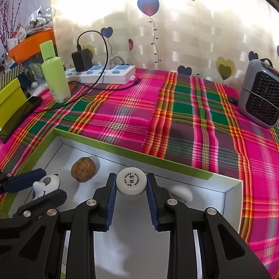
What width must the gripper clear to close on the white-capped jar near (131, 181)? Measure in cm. Approx. 2.6 centimeters
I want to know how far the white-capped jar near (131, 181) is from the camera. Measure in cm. Approx. 10.8 centimeters
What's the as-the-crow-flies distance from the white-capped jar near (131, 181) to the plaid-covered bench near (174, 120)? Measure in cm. Approx. 13.4 centimeters
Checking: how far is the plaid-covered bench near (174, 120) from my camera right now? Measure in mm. Approx. 200 millimeters
